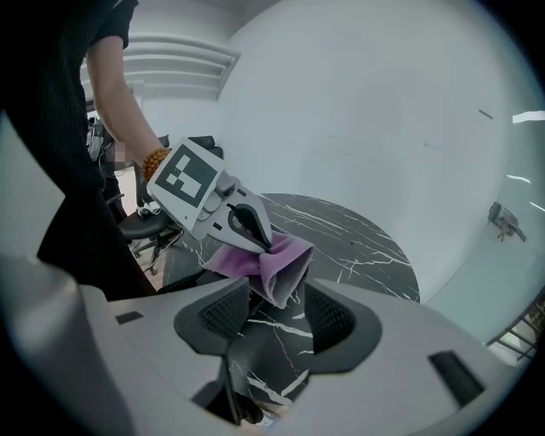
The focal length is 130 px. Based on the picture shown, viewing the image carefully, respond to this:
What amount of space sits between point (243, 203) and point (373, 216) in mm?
669

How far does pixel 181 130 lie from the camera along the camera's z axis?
1147mm

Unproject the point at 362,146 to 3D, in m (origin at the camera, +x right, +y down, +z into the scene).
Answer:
(0.429, -0.349, 0.525)

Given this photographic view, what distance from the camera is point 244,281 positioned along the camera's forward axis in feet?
0.30

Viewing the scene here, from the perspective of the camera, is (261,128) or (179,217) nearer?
(179,217)

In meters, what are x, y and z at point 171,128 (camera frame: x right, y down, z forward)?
(-1.207, -1.023, 1.058)

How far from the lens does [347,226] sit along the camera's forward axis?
48.6 cm

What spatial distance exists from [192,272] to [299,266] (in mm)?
244

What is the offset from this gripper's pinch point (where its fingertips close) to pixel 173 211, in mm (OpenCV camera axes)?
(-96, -58, 2)

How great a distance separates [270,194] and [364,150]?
1.808ft

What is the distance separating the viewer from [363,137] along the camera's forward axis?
0.51m

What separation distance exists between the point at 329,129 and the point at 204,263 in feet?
2.71

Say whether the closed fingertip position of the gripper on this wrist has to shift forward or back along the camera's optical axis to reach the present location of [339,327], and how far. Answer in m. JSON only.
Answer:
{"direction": "back", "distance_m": 0.056}

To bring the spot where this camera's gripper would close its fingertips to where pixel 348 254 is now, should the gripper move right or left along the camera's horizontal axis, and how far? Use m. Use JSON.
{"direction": "right", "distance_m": 0.225}

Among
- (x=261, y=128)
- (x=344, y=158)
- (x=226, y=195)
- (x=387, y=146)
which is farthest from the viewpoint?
(x=261, y=128)

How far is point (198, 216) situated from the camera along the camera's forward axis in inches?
5.76

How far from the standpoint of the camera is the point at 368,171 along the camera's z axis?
0.54 m

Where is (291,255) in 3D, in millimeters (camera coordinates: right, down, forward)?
(23, 56, 183)

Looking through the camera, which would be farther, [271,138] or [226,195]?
[271,138]

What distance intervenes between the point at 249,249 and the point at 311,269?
18.3 centimetres

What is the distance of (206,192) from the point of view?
13.4 centimetres

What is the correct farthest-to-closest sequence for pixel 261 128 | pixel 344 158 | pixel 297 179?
pixel 261 128, pixel 297 179, pixel 344 158

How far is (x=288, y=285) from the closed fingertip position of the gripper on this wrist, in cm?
10.2

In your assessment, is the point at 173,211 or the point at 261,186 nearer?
the point at 173,211

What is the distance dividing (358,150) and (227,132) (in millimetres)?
1378

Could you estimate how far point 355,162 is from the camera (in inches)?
22.51

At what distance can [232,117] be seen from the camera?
1.14 meters
